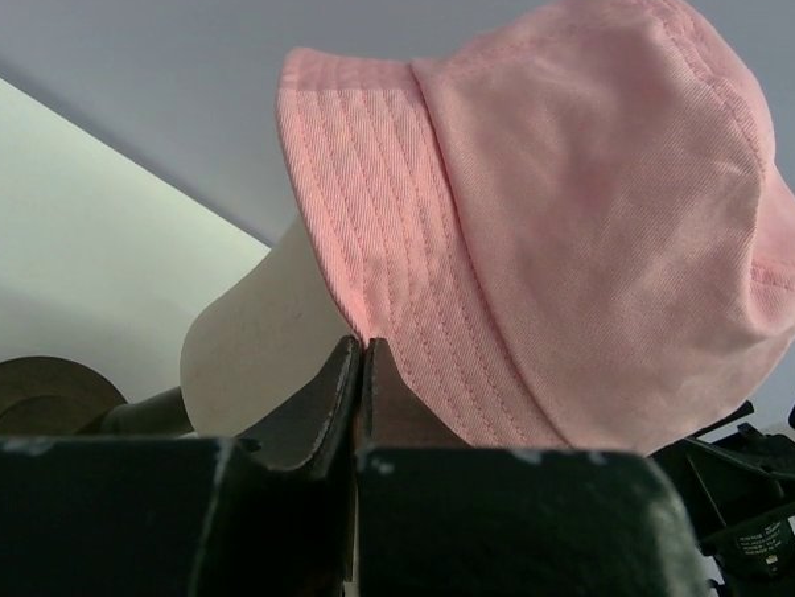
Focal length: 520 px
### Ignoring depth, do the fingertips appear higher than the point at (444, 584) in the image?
Yes.

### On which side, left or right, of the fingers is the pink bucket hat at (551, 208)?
Right.

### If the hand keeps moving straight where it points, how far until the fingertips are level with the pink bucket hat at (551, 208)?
About 1.3 in.

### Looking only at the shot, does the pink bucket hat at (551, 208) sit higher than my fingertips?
Yes.

